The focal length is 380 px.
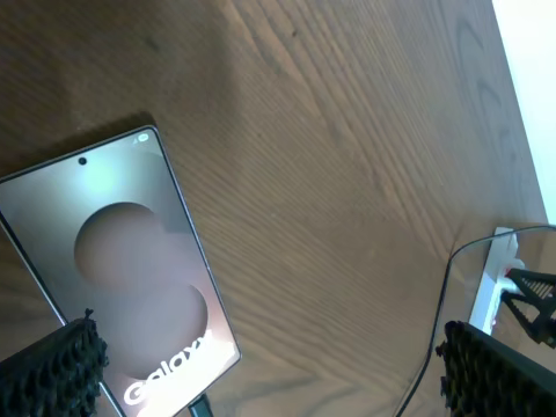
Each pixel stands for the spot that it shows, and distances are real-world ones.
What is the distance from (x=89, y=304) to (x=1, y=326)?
3.5 centimetres

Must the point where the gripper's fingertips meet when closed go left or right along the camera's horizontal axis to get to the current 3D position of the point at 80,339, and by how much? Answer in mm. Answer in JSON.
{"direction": "left", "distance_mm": 44}

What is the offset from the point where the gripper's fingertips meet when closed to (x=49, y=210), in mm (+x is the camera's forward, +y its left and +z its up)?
(65, 97, 33)

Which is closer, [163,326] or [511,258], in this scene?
[163,326]

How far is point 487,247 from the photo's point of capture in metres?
0.637

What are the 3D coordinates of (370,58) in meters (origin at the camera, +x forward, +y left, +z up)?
(0.326, -0.080, 0.131)

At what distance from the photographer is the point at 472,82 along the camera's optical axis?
496 mm

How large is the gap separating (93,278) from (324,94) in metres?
0.206

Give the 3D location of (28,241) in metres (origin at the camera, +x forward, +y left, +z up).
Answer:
(0.157, 0.104, -0.014)

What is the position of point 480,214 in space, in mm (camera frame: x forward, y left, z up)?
(591, -321, -10)

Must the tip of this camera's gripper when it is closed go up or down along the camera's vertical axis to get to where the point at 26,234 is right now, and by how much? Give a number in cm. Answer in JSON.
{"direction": "up", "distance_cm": 2.3}

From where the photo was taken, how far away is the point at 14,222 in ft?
0.500

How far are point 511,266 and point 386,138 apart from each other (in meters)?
0.408

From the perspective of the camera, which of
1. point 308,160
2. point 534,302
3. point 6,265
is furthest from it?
point 534,302

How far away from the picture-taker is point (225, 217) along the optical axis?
9.39 inches

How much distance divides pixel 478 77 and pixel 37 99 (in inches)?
20.95

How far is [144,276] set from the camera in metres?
0.195

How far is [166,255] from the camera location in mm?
201

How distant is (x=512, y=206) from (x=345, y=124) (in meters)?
0.573

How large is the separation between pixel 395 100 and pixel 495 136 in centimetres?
32.5

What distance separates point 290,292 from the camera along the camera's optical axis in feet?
0.956

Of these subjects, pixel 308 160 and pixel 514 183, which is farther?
pixel 514 183

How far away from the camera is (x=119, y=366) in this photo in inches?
7.58

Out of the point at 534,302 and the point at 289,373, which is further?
the point at 534,302

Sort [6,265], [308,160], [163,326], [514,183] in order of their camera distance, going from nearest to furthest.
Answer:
[6,265]
[163,326]
[308,160]
[514,183]

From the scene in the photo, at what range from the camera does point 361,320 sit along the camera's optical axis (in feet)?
1.226

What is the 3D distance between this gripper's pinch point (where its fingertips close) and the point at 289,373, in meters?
0.232
